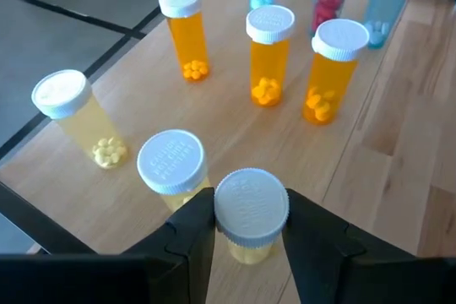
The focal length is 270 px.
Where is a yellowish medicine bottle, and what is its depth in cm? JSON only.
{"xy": [65, 100], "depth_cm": 13.0}
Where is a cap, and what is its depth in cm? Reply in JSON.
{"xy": [251, 194], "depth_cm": 9.4}
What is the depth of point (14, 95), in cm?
163.7
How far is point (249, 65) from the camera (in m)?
0.22
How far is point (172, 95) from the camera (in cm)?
21.2
